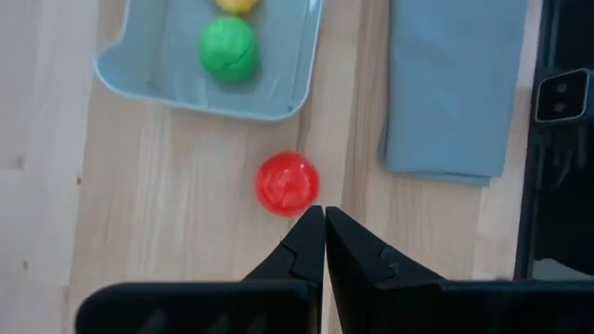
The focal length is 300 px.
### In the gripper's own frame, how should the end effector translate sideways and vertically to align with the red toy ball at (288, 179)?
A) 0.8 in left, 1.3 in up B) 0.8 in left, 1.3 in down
B

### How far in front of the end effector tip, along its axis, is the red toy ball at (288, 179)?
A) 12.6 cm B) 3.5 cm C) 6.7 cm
A

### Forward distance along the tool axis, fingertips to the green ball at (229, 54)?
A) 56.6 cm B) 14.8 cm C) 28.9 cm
B

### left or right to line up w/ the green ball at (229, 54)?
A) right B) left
B

